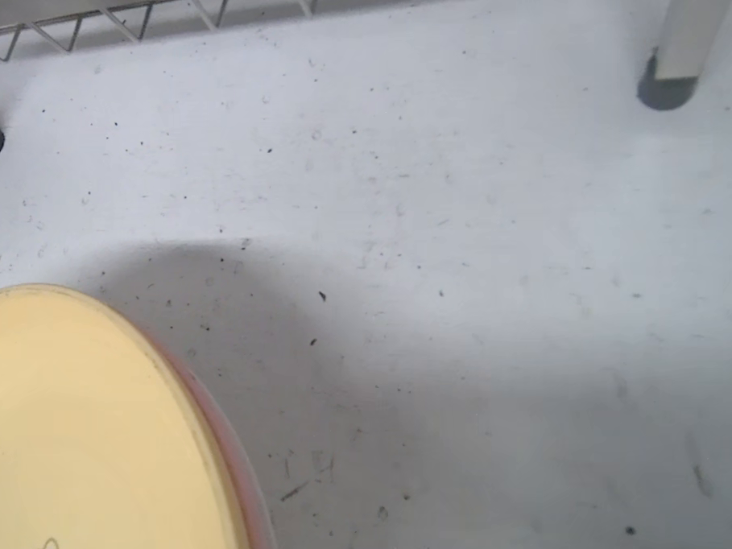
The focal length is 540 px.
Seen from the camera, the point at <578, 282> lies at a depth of 0.189 metres.
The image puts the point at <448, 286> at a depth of 0.198 metres.
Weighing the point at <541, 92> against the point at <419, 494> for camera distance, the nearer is the point at <419, 494>.
